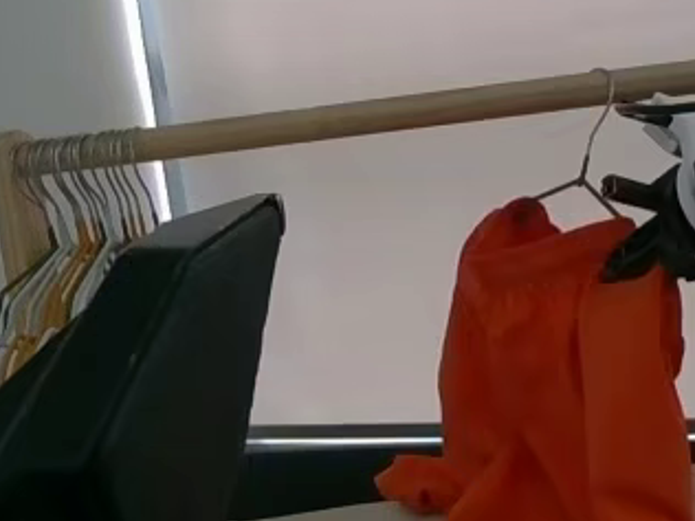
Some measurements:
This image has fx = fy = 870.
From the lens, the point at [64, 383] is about 7.2 centimeters away.
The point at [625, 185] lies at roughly 54.9 centimeters from the camera.
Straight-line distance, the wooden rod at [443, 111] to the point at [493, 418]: 25.1 centimeters.
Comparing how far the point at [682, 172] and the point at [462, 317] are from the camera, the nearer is the point at [682, 172].
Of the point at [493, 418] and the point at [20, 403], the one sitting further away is the point at [493, 418].
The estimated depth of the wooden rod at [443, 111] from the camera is 71.1 centimeters.
